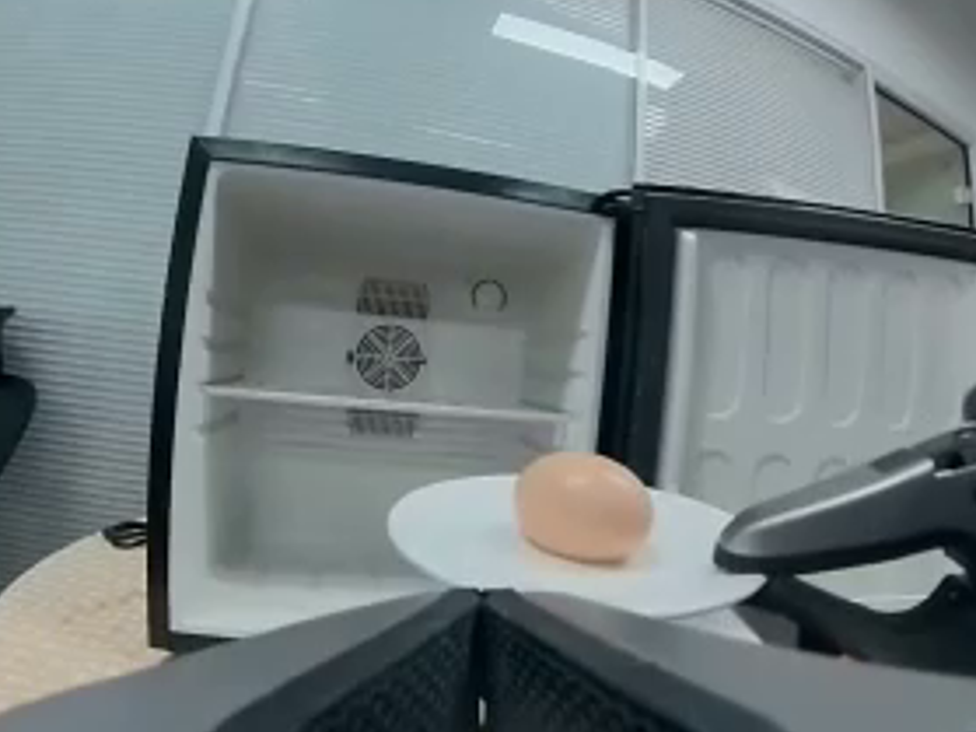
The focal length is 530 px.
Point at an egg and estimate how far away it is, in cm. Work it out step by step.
Location: (582, 506)
Edges: (515, 507), (652, 507)
Span in the image = 652 - 515 = 137 px
Actual span ~ 5.0 cm
Depth = focal length * actual span / span in the image = 530 * 5.0 / 137 = 19.3 cm
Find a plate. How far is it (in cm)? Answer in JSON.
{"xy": [460, 537], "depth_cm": 18.2}
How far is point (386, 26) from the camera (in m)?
1.256
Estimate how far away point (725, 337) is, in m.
0.442
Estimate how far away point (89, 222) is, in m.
1.063
